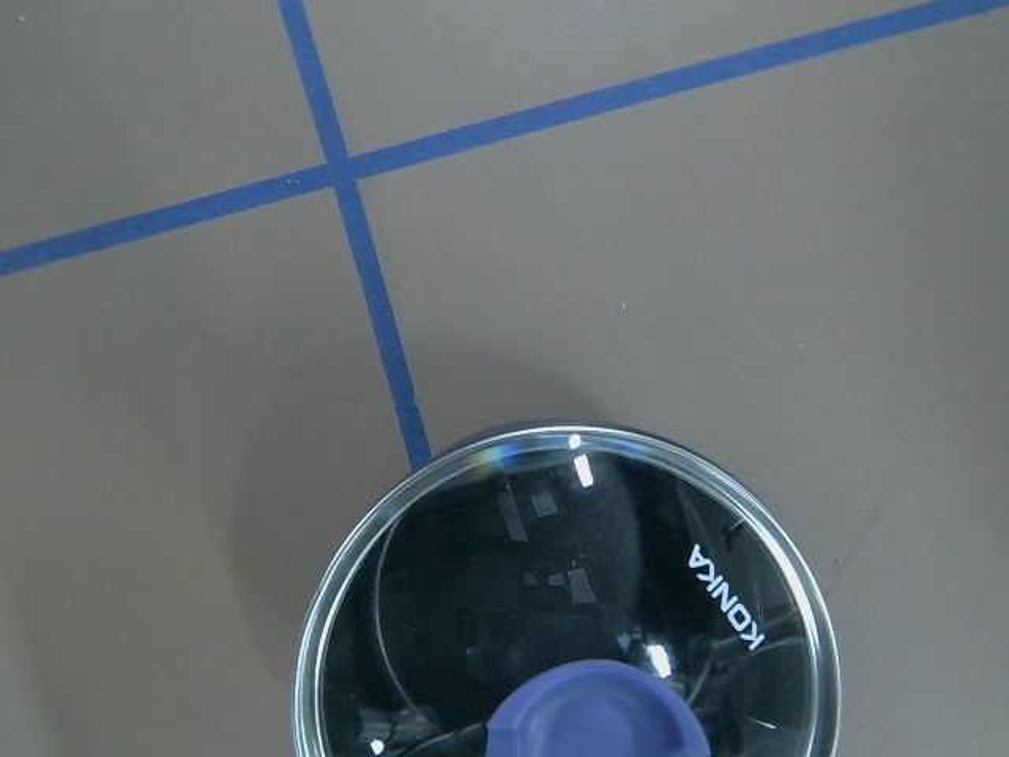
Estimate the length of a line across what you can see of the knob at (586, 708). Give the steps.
True size ≈ 4.8 cm
Opposite edges: (498, 708), (689, 708)
Apparent size = 689 − 498 = 191 px
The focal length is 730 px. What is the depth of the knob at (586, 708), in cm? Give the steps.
Depth = focal length × true size ÷ apparent size = 730 × 4.8 ÷ 191 = 18.3 cm
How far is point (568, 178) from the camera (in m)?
0.319
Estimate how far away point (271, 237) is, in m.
0.316
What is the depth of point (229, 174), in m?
0.315
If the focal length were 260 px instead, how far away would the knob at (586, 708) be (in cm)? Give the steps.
Depth = focal length × true size ÷ apparent size = 260 × 4.8 ÷ 191 = 6.5 cm
